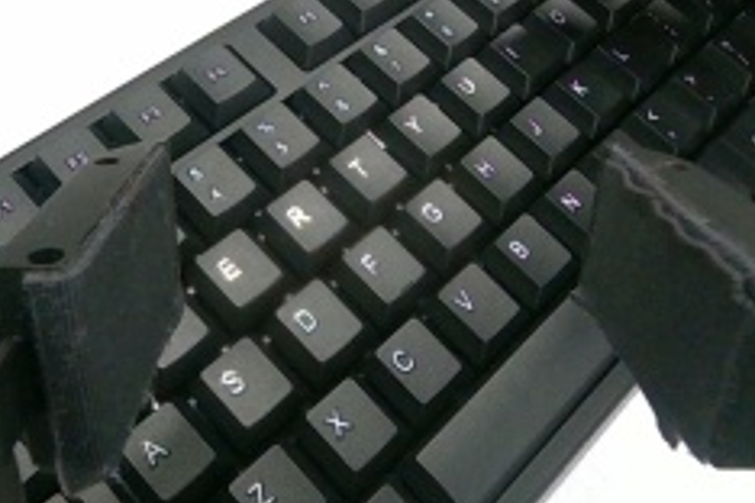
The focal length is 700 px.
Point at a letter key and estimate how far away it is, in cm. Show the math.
Location: (308, 217)
Edges: (279, 249), (327, 201)
Size in the image = sqrt((327 - 279)^2 + (249 - 201)^2) = 68 px
Real size ≈ 1.5 cm
Depth = focal length * real size / size in the image = 700 * 1.5 / 68 = 15.4 cm
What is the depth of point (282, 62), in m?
0.171
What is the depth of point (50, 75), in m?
0.182
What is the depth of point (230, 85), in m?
0.161
